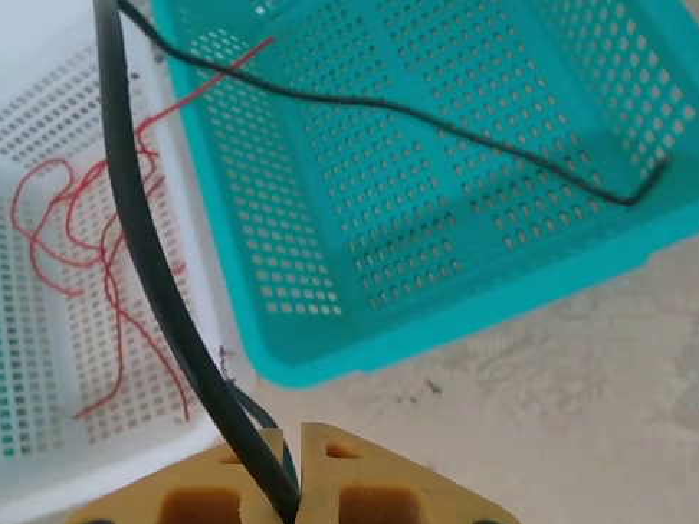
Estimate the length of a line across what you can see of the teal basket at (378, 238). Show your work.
True size ≈ 27.0 cm
Edge pixels: (195, 165), (696, 24)
Apparent size = √((696 - 195)² + (165 - 24)²) = 520 px
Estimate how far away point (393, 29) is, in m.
0.434
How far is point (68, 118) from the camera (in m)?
0.525
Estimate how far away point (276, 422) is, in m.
0.416
